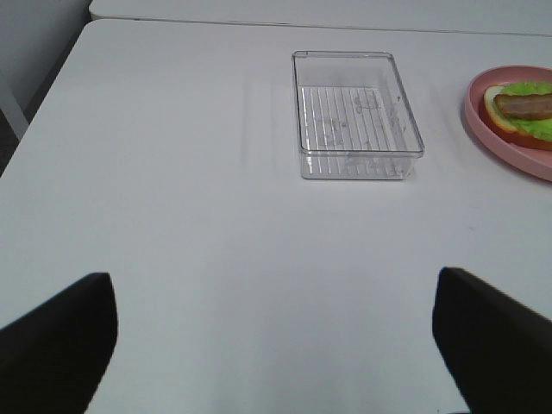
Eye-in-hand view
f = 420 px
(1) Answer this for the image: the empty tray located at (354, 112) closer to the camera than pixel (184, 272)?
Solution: No.
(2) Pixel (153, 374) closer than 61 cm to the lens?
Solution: Yes.
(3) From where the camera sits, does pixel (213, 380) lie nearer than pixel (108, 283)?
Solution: No.
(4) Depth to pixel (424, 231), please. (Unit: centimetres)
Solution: 44.2 cm.
